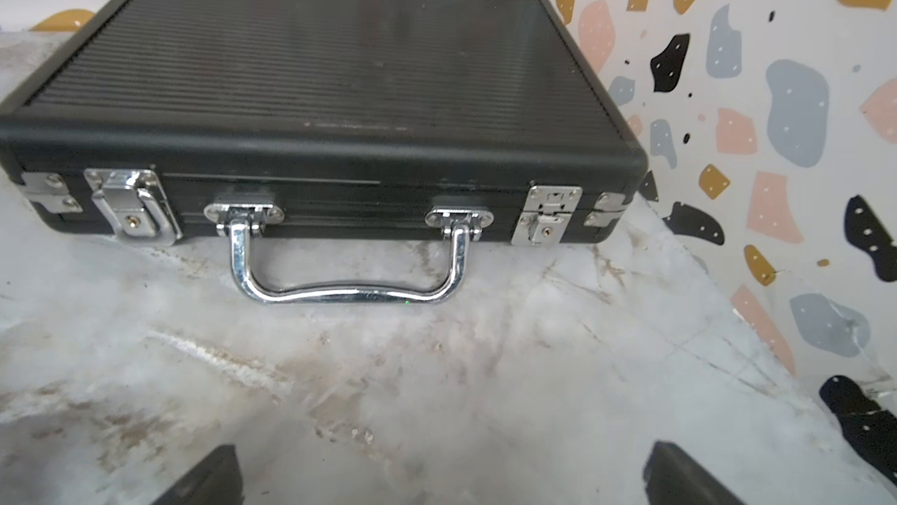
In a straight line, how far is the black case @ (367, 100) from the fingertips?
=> 166 millimetres.
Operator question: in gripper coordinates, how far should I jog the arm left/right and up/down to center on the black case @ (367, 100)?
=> Left 42 millimetres, up 48 millimetres.
